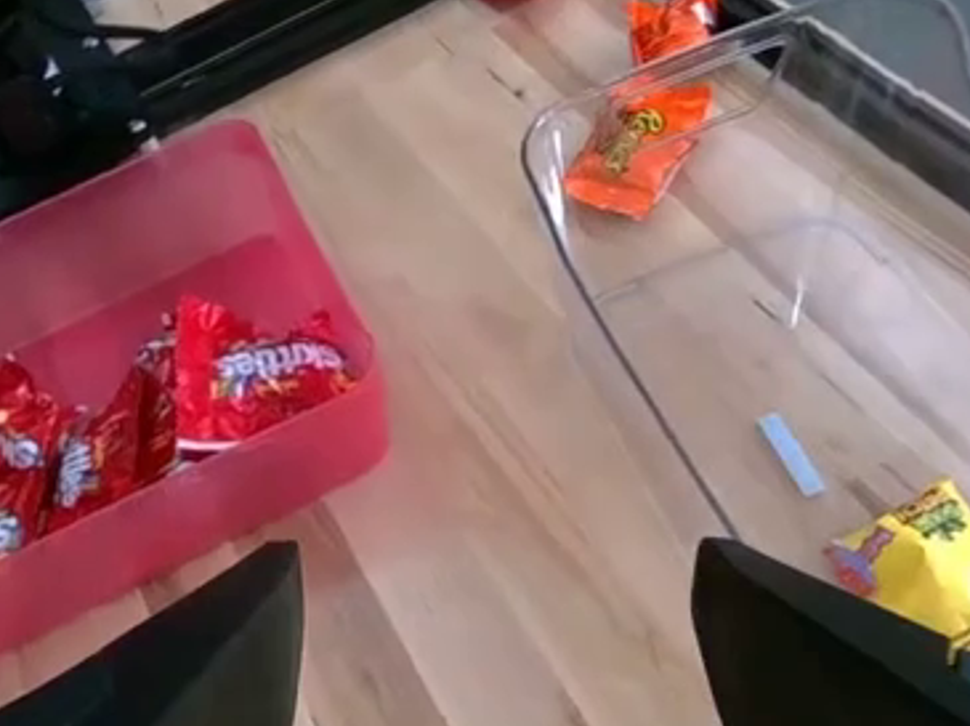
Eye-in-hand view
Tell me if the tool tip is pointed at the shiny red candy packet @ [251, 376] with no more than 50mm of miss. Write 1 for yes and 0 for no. 0
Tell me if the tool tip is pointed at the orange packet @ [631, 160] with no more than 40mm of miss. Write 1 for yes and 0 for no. 0
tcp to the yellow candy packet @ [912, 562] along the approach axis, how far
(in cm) 15.7
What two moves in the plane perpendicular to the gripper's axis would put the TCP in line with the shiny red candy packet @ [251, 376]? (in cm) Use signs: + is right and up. [-9.2, -5.8]
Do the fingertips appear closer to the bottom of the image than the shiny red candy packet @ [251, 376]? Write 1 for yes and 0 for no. 1
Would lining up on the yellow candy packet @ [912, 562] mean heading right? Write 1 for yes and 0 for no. 1
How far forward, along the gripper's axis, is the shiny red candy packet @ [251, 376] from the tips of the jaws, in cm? 27.2
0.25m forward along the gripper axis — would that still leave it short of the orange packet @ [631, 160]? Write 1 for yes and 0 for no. 1
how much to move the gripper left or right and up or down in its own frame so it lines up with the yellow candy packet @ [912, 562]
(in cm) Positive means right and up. [15.0, -8.7]
